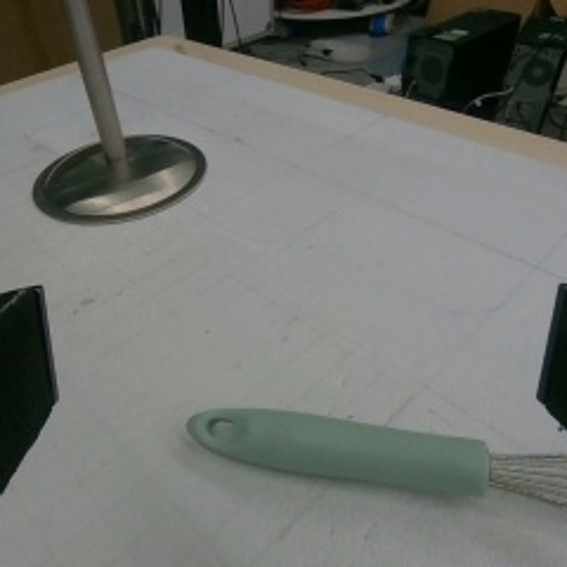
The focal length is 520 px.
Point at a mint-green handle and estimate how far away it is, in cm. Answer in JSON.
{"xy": [291, 442], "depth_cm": 21.5}
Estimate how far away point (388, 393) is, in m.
0.251
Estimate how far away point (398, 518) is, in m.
0.205
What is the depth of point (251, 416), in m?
0.225
